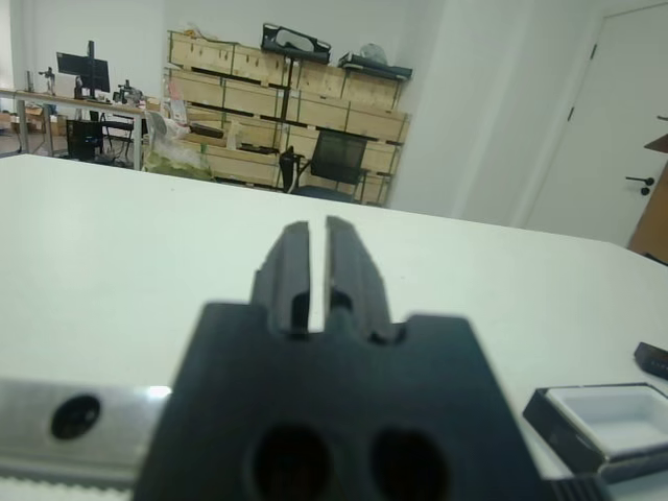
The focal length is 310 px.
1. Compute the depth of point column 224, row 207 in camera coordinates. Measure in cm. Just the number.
50.6
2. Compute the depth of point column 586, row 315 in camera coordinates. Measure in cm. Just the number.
36.4
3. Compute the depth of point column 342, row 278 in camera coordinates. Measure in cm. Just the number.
8.0
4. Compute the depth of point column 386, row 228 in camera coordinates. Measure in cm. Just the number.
57.0
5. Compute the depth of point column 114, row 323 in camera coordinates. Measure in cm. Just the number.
20.7
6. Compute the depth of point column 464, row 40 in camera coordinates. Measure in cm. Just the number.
238.1
